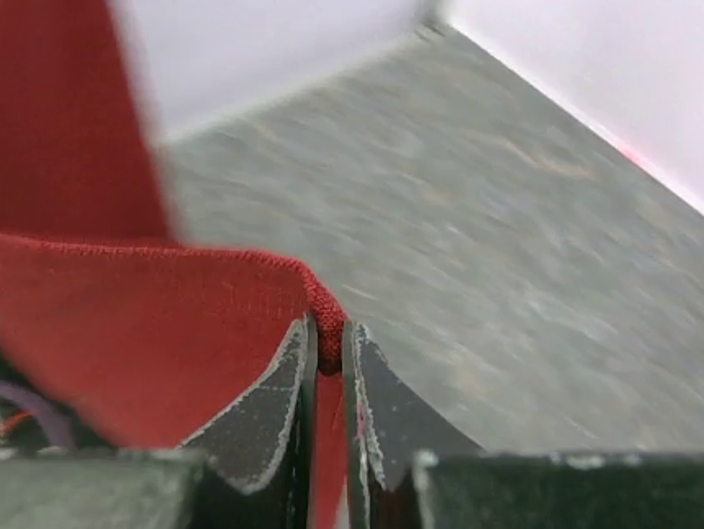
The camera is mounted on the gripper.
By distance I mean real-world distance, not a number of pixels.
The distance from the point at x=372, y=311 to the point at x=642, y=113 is 17.7 inches.
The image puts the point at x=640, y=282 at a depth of 28.4 inches.
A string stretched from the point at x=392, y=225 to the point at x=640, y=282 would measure 11.3 inches.
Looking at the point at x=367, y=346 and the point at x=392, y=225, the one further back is the point at x=392, y=225.
